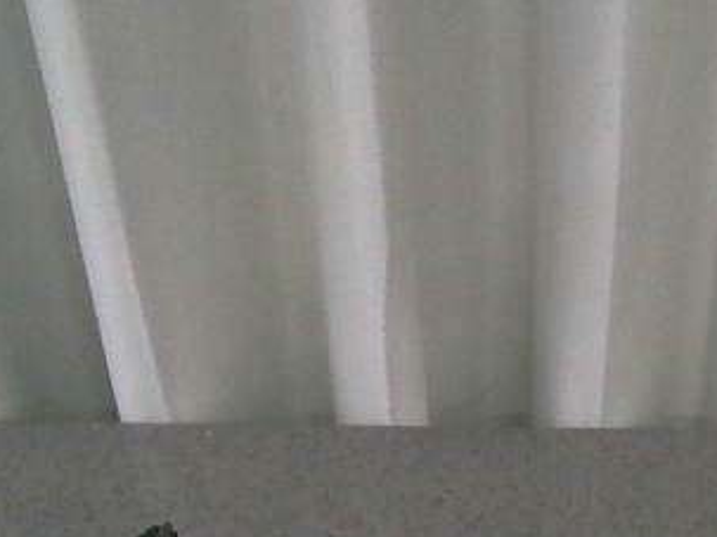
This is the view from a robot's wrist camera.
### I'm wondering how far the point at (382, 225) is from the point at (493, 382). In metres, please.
0.157

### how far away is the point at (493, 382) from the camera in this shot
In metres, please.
0.663

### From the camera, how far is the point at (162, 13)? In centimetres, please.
56.6

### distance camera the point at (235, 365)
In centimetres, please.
68.5

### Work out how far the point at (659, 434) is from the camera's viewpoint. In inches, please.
24.3

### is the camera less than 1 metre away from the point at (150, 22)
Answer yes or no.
yes

